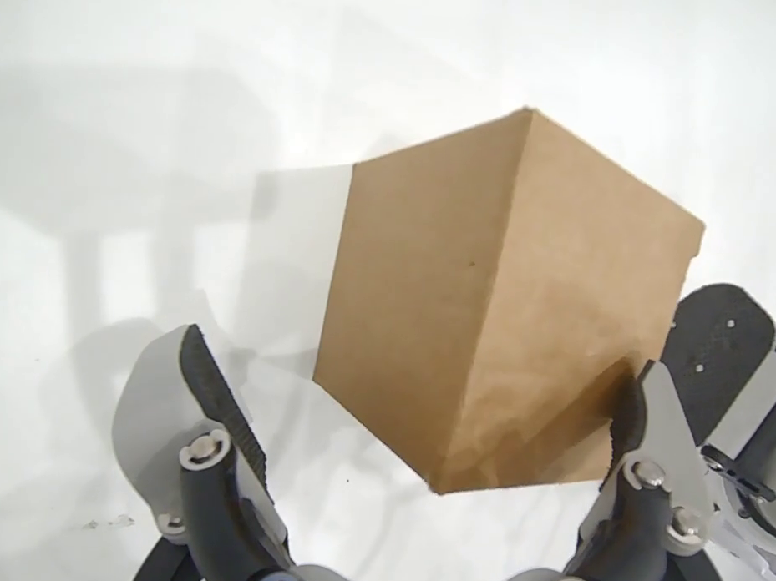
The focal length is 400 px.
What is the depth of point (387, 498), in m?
0.181
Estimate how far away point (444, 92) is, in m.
0.151
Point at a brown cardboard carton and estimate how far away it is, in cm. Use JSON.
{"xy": [507, 279], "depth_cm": 8.5}
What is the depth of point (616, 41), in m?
0.196
